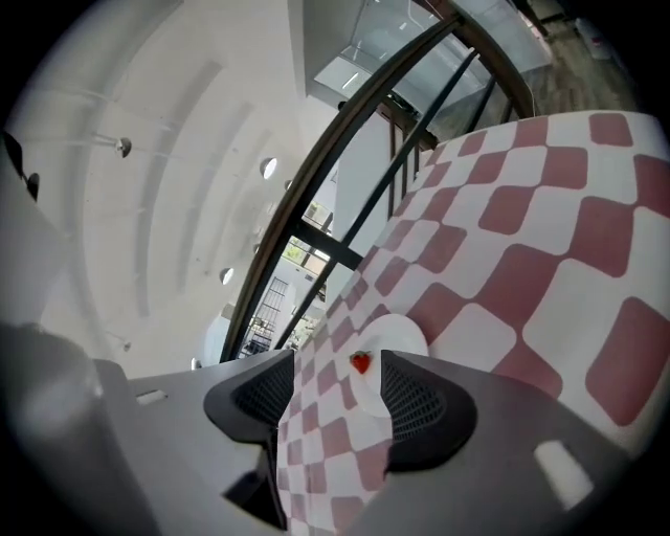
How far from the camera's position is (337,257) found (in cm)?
52.5

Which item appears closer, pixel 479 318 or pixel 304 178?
pixel 479 318

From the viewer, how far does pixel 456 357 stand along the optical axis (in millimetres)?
142

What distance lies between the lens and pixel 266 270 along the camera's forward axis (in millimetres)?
483

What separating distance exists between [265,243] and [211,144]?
386.7 centimetres

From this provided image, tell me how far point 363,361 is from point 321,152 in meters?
0.51

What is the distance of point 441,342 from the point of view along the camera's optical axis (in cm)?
16.7

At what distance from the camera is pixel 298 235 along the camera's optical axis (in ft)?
1.58

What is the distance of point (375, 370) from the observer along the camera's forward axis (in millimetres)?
240

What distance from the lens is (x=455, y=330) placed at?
6.21 inches

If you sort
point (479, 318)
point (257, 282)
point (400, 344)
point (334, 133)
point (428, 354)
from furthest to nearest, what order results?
point (257, 282), point (334, 133), point (400, 344), point (428, 354), point (479, 318)

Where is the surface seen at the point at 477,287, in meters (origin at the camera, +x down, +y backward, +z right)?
(0.021, -0.153, 0.171)

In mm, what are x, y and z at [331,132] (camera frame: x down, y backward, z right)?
(-390, -365, -15)

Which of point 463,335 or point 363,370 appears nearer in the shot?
point 463,335

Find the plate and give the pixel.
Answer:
(406,338)

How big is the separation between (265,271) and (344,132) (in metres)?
0.49

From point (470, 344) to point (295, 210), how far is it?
475 mm

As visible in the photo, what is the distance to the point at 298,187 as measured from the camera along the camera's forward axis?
1.331 feet
